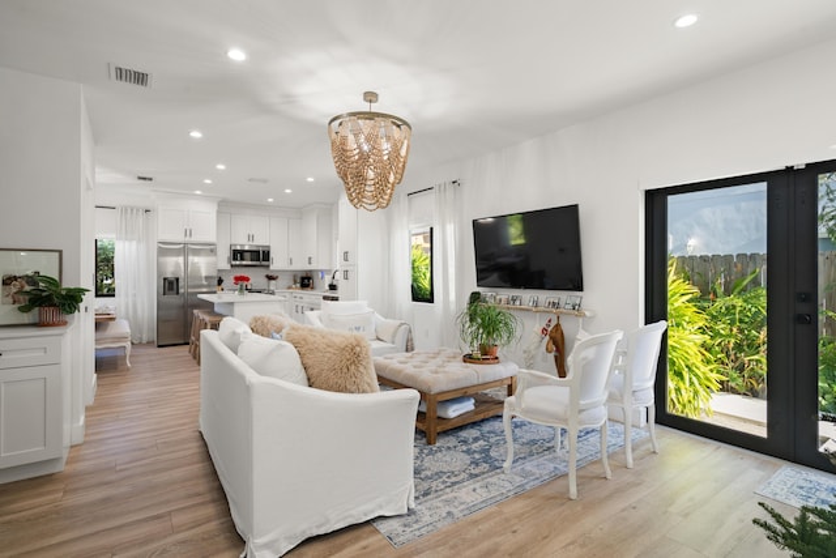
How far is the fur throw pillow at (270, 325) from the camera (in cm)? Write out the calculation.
Edges: (248, 323), (292, 323)
Actual span ≈ 30.1 cm
Span in the image = 292 − 248 = 44 px
Focal length ≈ 430 px
Distance from the camera = focal length × actual span / span in the image = 430 × 30.1 / 44 = 294.2 cm
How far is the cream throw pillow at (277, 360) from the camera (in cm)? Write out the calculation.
Edges: (236, 354), (305, 373)
Actual span ≈ 37.1 cm
Span in the image = √((305 − 236)² + (373 − 354)²) = 72 px
Distance from the camera = focal length × actual span / span in the image = 430 × 37.1 / 72 = 221.6 cm
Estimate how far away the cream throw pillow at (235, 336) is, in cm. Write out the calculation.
Edges: (219, 323), (242, 340)
Actual span ≈ 18.8 cm
Span in the image = √((242 − 219)² + (340 − 323)²) = 29 px
Distance from the camera = focal length × actual span / span in the image = 430 × 18.8 / 29 = 278.8 cm
